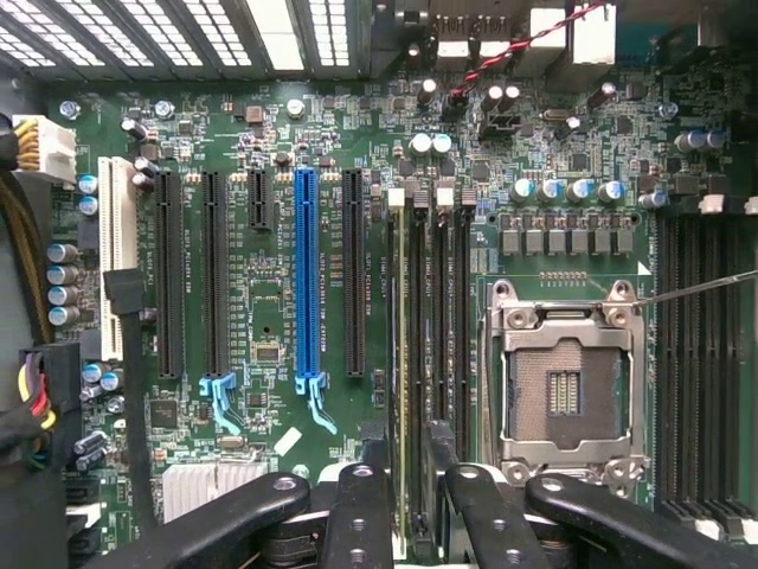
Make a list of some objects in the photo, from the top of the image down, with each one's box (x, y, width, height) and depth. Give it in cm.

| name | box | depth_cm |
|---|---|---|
| green computer motherboard | [51, 68, 698, 481] | 20.2 |
| white power connector | [13, 115, 63, 69] | 19.1 |
| white expansion slot | [98, 156, 39, 204] | 19.4 |
| blue expansion slot | [295, 168, 26, 227] | 20.5 |
| black expansion slot | [342, 170, 24, 207] | 20.5 |
| black expansion slot | [248, 170, 26, 61] | 20.0 |
| black expansion slot | [154, 172, 31, 207] | 20.0 |
| black memory slot | [201, 173, 29, 204] | 20.0 |
| black memory slot | [452, 207, 19, 254] | 21.1 |
| black memory slot | [407, 211, 18, 305] | 21.0 |
| black memory slot | [385, 215, 18, 265] | 21.1 |
| black memory slot | [431, 216, 19, 204] | 21.1 |
| black memory slot | [655, 217, 25, 283] | 21.3 |
| black memory slot | [677, 218, 24, 281] | 21.2 |
| black memory slot | [700, 223, 22, 276] | 21.2 |
| black memory slot | [719, 223, 26, 276] | 21.4 |
| black flat cable | [103, 269, 55, 266] | 18.9 |
| silver CPU socket | [482, 280, 168, 217] | 21.3 |
| white heatsink | [162, 462, 106, 61] | 20.2 |

